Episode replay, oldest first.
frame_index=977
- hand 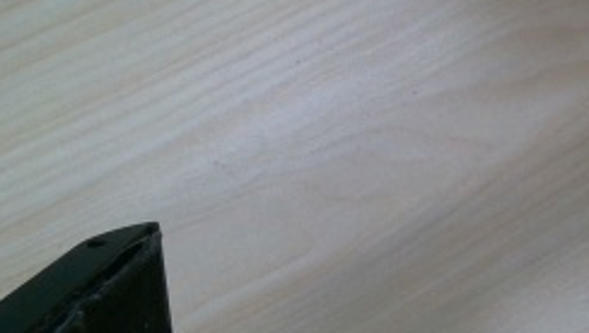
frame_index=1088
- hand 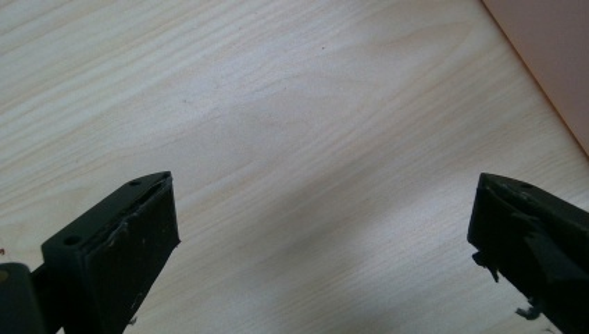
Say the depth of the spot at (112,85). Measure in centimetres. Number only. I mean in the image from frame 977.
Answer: 21.4
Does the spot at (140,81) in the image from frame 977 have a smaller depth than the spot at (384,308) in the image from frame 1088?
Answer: no
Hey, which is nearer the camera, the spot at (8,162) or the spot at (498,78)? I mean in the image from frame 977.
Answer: spot at (498,78)
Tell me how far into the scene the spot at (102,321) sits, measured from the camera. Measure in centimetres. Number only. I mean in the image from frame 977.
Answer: 7.5
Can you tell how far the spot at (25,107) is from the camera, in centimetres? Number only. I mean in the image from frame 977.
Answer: 22.0
